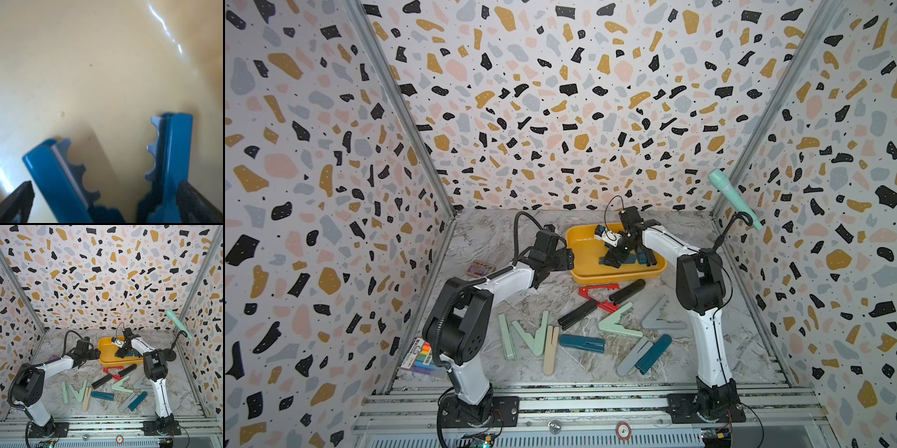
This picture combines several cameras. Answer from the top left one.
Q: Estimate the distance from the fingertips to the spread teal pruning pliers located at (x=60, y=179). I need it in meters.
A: 0.029 m away.
